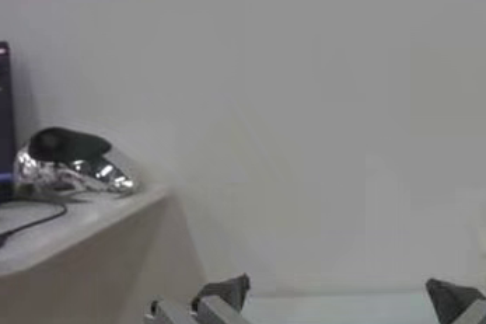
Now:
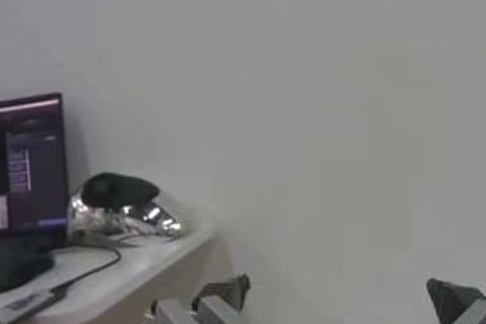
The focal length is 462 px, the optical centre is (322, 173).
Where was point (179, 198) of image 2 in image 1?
[133, 155]
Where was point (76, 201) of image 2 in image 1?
[23, 155]
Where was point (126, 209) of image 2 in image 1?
[77, 164]
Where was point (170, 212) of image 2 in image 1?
[122, 169]
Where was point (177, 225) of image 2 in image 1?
[129, 182]
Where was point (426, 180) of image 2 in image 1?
[381, 144]
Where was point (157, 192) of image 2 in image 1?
[109, 148]
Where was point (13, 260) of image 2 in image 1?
out of view
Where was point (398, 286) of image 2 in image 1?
[350, 248]
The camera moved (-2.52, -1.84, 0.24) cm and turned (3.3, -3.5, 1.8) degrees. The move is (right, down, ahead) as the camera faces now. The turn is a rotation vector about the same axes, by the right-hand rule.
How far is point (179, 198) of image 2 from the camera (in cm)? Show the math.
In image 1: (133, 155)
Lens distortion: small
Without the rotation = (133, 155) rotated by (-3.3, 3.5, -1.8) degrees = (165, 187)
Disparity in x = 165 - 179 = -14 px
Pixels from centre = 165 - 322 = -157 px
Depth = (focal length × move right - pixels from centre × move ahead) / disparity = (462 × (-2.52) - (-157) × 0.24) / (-14) = (-1164.24 - (-37.68)) / (-14) = -1126.56 / (-14) = 80.5 cm
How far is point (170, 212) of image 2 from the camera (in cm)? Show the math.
In image 1: (122, 169)
Lens distortion: small
Without the rotation = (122, 169) rotated by (-3.3, 3.5, -1.8) degrees = (155, 201)
Disparity in x = 155 - 170 = -15 px
Pixels from centre = 155 - 322 = -167 px
Depth = (focal length × move right - pixels from centre × move ahead) / disparity = (462 × (-2.52) - (-167) × 0.24) / (-15) = (-1164.24 - (-40.08)) / (-15) = -1124.16 / (-15) = 74.9 cm
